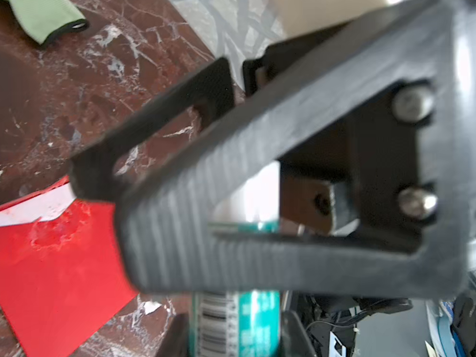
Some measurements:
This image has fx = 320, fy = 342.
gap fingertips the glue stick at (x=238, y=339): 0.034 m.
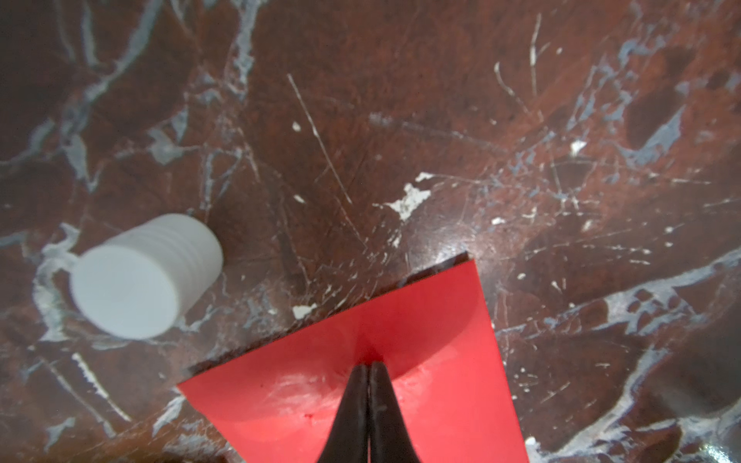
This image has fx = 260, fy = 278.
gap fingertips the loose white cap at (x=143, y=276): 0.075 m.
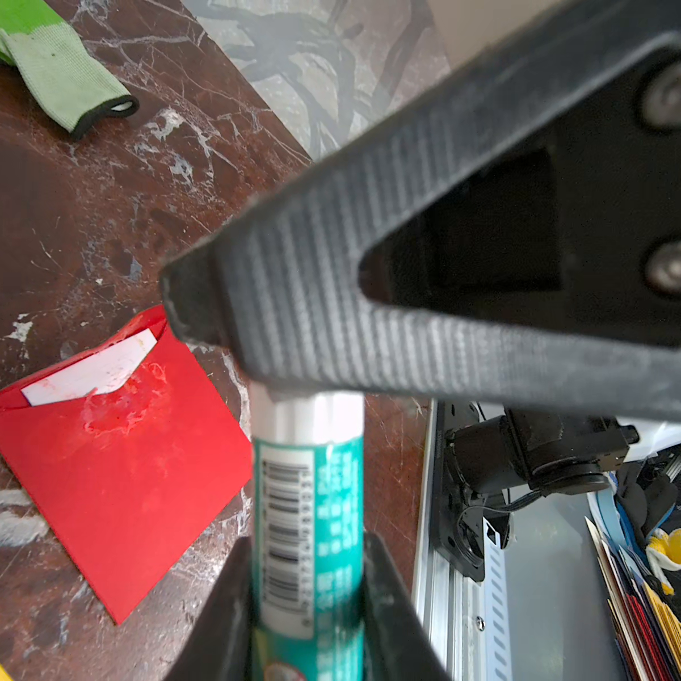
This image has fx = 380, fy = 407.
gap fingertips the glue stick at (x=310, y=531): 0.038 m.
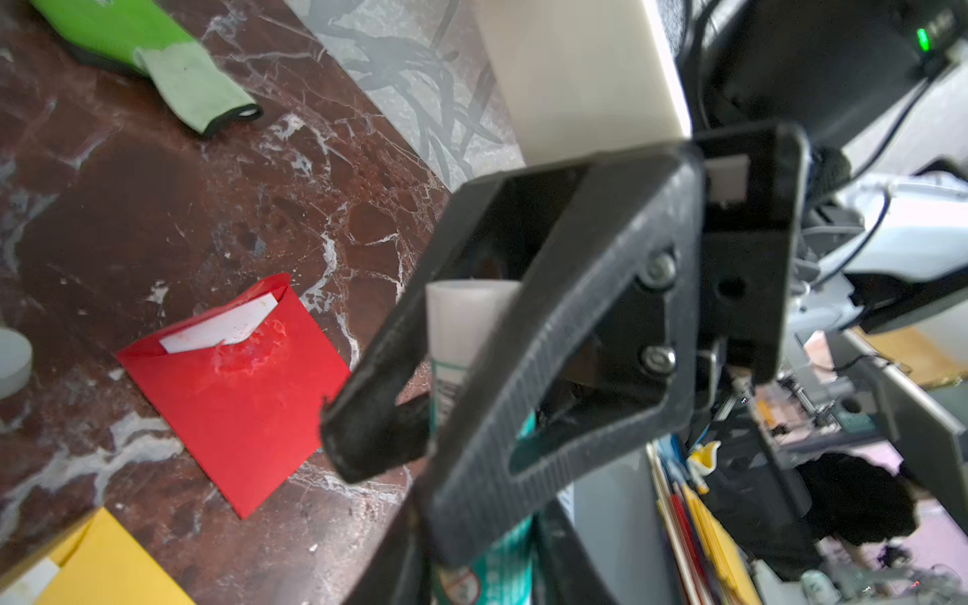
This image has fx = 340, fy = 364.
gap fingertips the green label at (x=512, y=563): 0.025 m.
